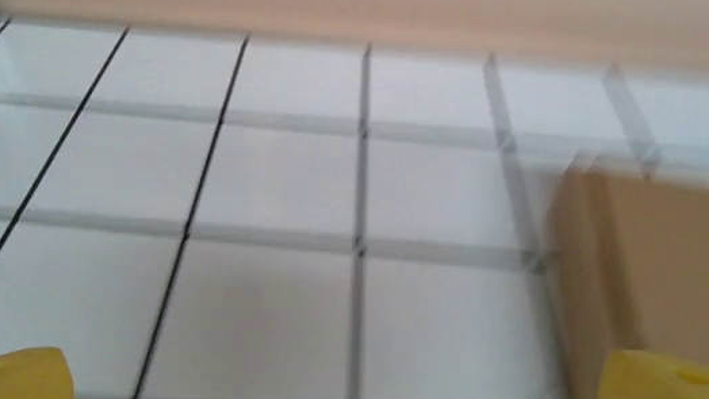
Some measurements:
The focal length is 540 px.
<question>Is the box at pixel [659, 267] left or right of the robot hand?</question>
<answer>right</answer>
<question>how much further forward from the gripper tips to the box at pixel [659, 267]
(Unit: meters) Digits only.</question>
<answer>0.13</answer>
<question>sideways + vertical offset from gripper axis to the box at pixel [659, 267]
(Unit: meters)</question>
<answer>right: 0.15, then down: 0.07</answer>
